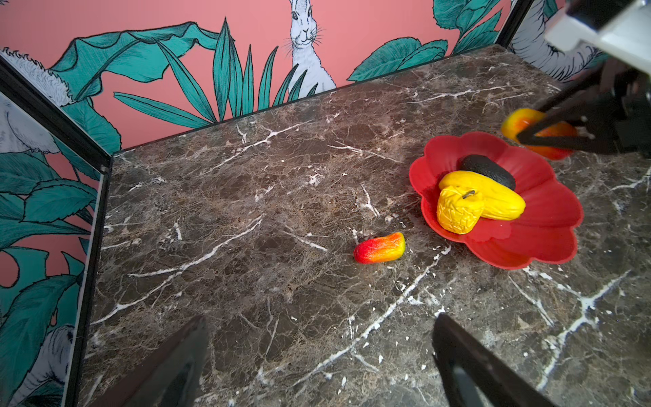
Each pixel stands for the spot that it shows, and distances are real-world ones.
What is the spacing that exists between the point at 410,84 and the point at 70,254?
31.99 inches

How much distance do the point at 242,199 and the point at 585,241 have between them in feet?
1.941

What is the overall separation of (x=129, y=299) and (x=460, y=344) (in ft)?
1.479

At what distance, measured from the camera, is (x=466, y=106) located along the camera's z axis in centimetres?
56.2

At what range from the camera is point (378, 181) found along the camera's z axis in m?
0.452

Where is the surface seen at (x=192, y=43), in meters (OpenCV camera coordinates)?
(-0.252, -0.283, 0.451)

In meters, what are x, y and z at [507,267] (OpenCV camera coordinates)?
(0.257, 0.091, 0.313)

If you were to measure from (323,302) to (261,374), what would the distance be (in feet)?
0.379

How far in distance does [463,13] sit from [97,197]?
997 mm

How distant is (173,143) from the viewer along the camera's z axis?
1.740 feet

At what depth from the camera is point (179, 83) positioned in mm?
489

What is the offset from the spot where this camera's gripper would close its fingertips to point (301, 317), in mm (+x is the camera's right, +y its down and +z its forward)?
(-26, 113, 237)

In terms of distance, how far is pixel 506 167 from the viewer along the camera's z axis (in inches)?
16.56

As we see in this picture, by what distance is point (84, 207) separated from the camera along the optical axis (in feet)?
1.514

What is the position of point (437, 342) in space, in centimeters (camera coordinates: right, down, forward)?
(4.8, 5.7, 9.5)

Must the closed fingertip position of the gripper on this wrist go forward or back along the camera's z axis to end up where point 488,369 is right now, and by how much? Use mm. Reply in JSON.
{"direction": "back", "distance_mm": 26}

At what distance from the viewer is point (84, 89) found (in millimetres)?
436

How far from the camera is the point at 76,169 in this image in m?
0.467

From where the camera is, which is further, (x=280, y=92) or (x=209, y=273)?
(x=280, y=92)

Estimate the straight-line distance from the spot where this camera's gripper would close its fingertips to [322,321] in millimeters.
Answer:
261

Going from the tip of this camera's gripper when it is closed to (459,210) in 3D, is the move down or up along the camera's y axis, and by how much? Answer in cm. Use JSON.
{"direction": "up", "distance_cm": 3.2}

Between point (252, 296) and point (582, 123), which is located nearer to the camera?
point (582, 123)

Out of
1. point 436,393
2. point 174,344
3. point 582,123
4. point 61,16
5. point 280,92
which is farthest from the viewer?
point 280,92

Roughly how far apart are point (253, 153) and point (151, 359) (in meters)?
0.467

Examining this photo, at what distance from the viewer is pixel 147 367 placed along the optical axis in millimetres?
65

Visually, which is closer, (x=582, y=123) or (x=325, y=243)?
(x=582, y=123)

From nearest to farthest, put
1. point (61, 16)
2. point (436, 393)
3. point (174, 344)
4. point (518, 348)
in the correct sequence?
point (174, 344)
point (436, 393)
point (518, 348)
point (61, 16)
